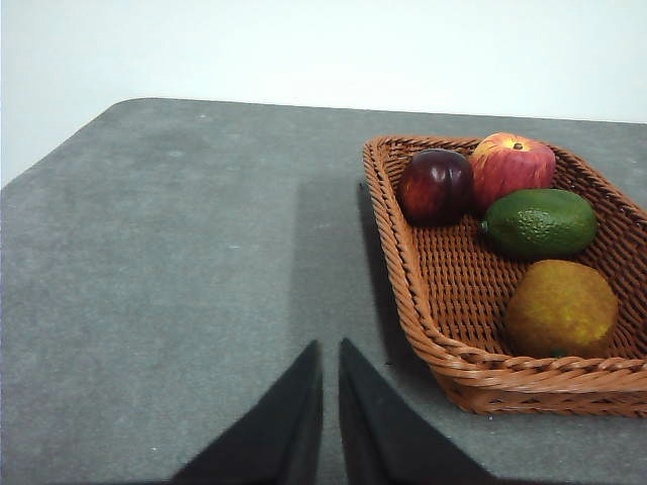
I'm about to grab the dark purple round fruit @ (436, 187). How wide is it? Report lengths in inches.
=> 2.4 in
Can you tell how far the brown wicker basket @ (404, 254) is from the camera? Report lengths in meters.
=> 0.270 m
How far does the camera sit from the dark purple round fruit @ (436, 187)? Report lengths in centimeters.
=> 36.6 cm
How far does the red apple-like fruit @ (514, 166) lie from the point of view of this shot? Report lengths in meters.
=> 0.369 m
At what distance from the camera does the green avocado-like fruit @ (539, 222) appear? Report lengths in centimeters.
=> 33.2 cm
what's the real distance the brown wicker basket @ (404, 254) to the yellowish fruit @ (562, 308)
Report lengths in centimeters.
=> 8.9 cm
